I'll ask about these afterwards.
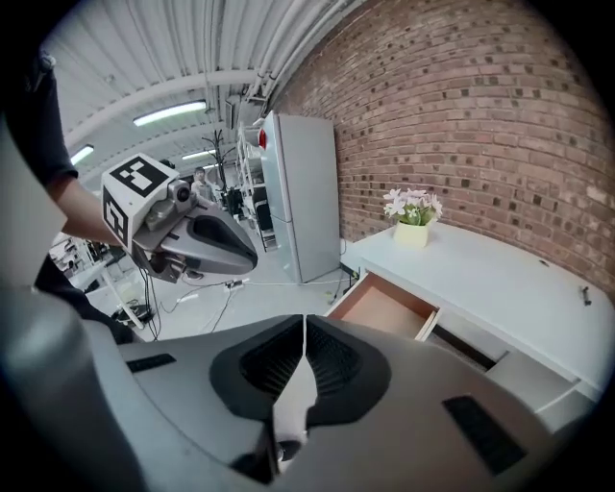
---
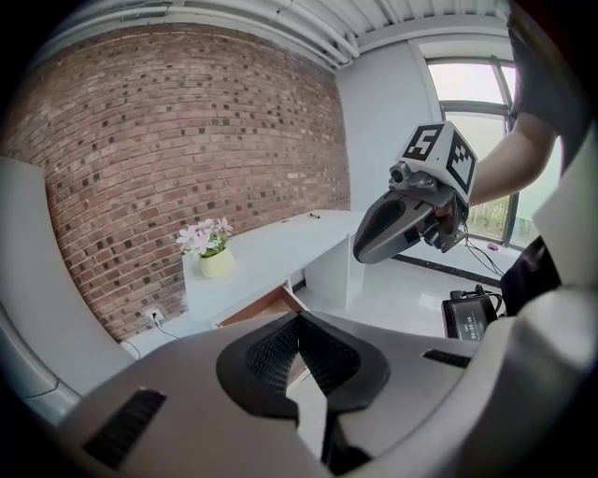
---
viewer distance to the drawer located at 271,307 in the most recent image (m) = 0.607
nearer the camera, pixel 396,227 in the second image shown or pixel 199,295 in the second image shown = pixel 396,227 in the second image shown
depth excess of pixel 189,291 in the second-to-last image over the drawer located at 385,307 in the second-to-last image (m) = 1.007
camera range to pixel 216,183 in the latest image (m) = 0.805
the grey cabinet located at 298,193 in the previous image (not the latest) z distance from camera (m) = 1.167
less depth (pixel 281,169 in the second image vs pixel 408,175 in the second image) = pixel 408,175 in the second image
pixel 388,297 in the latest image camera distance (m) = 1.169
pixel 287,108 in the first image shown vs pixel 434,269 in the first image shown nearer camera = pixel 434,269 in the first image shown
